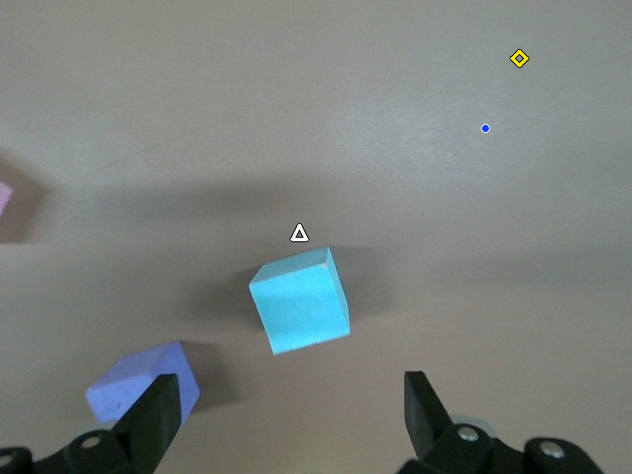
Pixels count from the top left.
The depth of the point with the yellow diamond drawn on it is 301 millimetres.
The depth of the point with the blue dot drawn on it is 312 millimetres.
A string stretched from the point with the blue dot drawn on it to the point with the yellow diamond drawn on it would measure 59 millimetres.
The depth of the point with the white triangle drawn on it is 335 millimetres.
